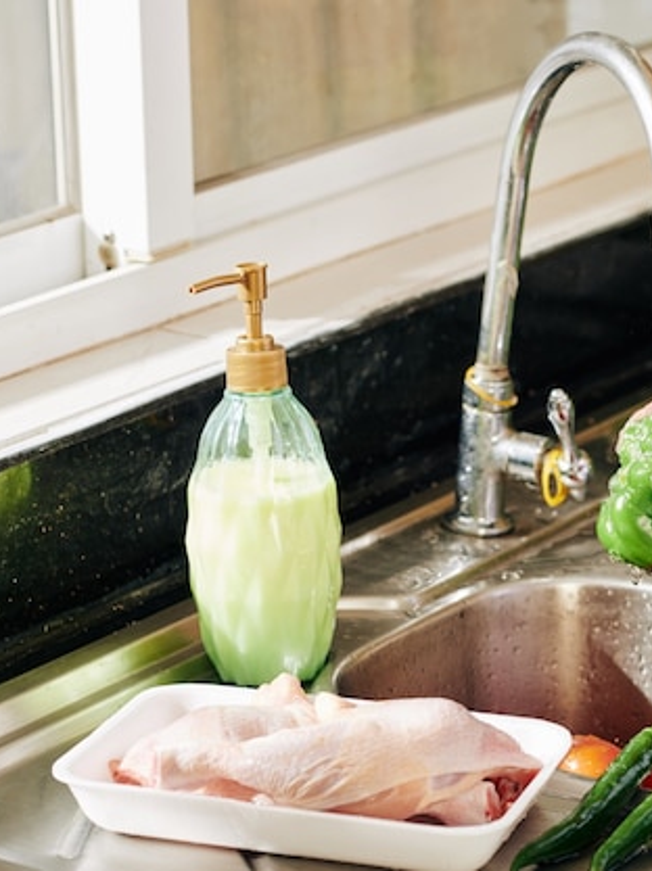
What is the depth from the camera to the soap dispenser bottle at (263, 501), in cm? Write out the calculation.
Opposite edges: (261, 262), (261, 684)
Real size across the line of sight ≈ 19.9 cm
Size in pixels = 684 − 262 = 422 px
Focal length ≈ 3920 px
Distance from the camera = focal length × real size / size in pixels = 3920 × 19.9 / 422 = 184.9 cm
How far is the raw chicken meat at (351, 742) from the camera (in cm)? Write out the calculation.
Opposite edges: (155, 731), (529, 785)
Real size across the line of sight ≈ 16.4 cm
Size in pixels = √((529 − 155)² + (785 − 731)²) = 378 px
Distance from the camera = focal length × real size / size in pixels = 3920 × 16.4 / 378 = 170.1 cm
